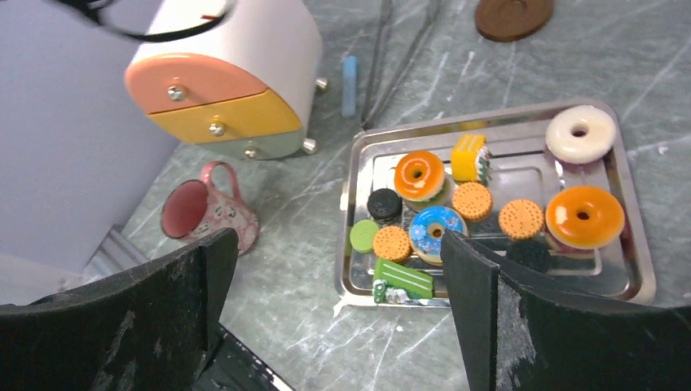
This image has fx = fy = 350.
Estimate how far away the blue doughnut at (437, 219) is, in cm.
41.9
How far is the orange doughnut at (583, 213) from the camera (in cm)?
38.3
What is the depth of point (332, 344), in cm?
45.2
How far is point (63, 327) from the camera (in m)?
0.060
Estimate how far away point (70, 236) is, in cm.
65.7
